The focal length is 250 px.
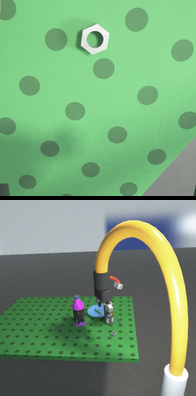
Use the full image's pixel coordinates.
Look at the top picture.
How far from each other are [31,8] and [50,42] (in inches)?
1.48

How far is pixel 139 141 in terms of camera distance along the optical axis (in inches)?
12.19

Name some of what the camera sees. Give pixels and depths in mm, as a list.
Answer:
- nut (97, 47): 253 mm

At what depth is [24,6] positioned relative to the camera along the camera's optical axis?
0.243m

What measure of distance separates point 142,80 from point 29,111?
0.130 m

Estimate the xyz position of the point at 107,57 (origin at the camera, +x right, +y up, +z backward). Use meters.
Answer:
(0.010, 0.042, -0.269)

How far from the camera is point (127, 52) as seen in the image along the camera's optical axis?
0.269 m

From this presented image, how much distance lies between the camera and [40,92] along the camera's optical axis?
0.277 meters

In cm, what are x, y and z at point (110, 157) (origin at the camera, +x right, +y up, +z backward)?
(1.5, -7.3, -31.5)

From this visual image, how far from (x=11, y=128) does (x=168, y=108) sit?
7.14 inches

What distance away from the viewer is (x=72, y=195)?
33.2 centimetres

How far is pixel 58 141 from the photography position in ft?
0.989

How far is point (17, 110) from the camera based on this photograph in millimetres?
283

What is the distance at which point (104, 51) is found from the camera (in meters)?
0.266
